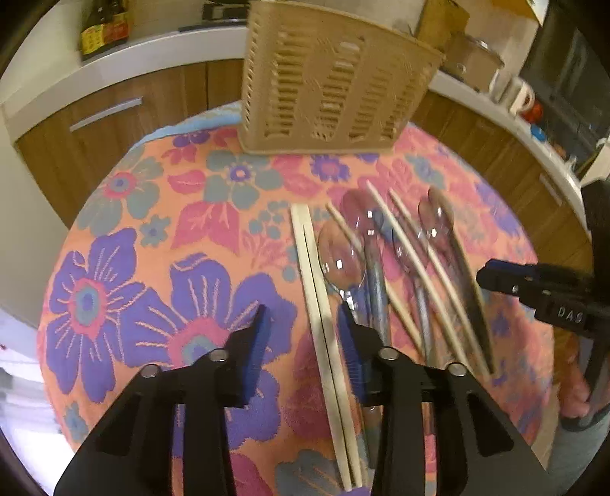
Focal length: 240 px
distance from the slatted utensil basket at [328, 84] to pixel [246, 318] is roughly 0.187 m
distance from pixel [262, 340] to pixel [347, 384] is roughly 0.062 m
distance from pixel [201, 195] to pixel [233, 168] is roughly 0.041 m
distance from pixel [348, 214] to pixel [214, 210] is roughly 0.104 m
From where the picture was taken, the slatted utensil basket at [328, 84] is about 0.156 m away.
